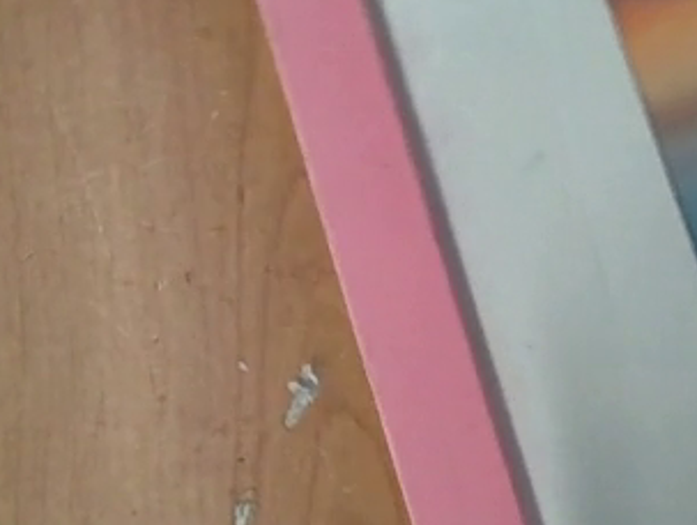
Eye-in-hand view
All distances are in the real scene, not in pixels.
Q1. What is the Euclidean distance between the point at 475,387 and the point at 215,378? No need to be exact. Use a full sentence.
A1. A straight line from the point at 475,387 to the point at 215,378 would be 6 cm long.

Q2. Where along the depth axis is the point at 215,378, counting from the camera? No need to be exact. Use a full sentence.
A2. The range from the camera to the point at 215,378 is 20 cm.

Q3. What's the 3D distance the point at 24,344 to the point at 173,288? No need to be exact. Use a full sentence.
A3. A straight line from the point at 24,344 to the point at 173,288 would be 4 cm long.

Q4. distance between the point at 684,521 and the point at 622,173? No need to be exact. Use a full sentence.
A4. Taking depth into account, the point at 684,521 and the point at 622,173 are 7 cm apart.

